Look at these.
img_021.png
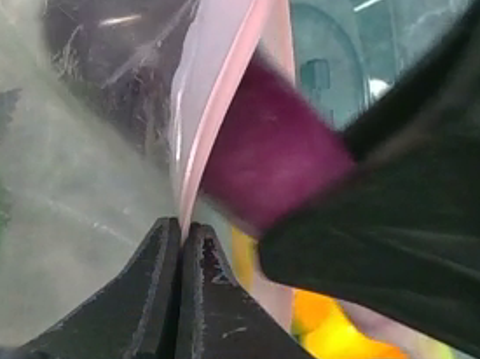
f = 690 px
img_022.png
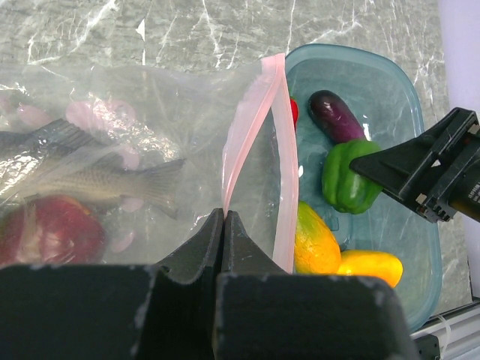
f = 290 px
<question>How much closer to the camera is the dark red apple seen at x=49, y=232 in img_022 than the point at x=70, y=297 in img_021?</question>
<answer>3.5 inches</answer>
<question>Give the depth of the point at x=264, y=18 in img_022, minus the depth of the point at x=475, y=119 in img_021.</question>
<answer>10.9 inches</answer>
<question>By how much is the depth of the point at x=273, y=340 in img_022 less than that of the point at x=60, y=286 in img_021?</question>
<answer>12.6 inches</answer>
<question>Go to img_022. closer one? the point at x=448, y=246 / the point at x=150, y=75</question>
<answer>The point at x=150, y=75</answer>
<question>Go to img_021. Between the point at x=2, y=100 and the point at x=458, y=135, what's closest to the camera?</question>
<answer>The point at x=458, y=135</answer>
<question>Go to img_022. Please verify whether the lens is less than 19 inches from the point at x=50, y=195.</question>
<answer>Yes</answer>
